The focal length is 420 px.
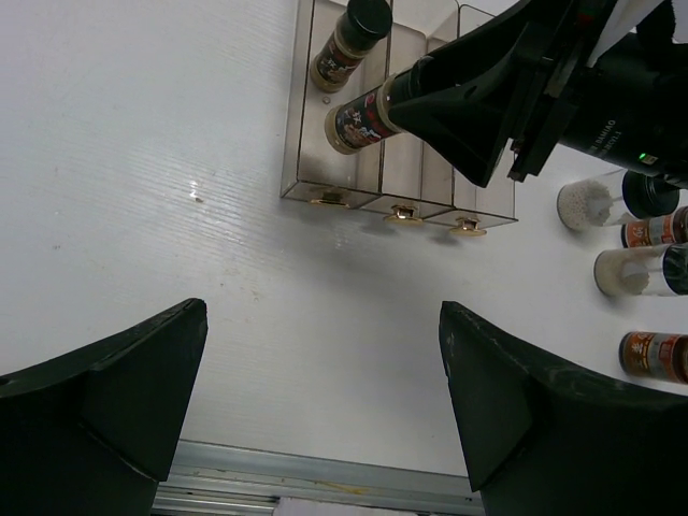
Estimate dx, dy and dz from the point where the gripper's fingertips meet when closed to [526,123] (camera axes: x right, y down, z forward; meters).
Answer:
(0.095, -0.082, 0.048)

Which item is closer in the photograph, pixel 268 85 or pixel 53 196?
pixel 53 196

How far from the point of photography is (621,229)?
1.919 ft

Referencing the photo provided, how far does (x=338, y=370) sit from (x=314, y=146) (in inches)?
8.92

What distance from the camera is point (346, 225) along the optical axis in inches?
17.16

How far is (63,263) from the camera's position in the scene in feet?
1.12

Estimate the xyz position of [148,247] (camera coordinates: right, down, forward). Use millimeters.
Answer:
(-163, -13, 367)

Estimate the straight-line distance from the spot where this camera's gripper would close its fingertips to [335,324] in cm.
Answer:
27.7

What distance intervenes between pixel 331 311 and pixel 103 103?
10.96 inches

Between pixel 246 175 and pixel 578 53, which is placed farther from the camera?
pixel 246 175

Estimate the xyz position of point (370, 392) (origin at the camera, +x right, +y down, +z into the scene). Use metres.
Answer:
(0.035, 0.133, 0.430)

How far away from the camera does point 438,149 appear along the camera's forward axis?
271 millimetres

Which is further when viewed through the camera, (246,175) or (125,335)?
(246,175)

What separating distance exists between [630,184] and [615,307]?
0.629ft

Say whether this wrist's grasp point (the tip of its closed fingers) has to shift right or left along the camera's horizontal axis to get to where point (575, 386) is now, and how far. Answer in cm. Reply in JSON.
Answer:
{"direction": "right", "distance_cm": 4.7}

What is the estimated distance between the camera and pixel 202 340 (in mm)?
147

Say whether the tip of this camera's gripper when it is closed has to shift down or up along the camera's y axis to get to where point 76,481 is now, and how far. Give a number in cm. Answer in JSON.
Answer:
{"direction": "down", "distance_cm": 2.4}

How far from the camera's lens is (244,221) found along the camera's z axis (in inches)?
15.71

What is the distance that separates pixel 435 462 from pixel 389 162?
327 millimetres

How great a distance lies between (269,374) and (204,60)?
0.30 m

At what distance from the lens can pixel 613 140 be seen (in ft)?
0.66

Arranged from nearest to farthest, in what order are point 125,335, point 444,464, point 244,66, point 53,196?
point 125,335, point 53,196, point 244,66, point 444,464

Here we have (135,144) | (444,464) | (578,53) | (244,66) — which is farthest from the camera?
(444,464)

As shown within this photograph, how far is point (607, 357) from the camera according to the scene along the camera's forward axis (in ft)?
1.82

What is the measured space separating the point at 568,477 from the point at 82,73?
43.6 centimetres

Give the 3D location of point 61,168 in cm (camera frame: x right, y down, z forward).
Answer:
(-22.8, -7.8, 34.8)

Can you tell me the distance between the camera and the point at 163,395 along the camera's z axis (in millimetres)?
114
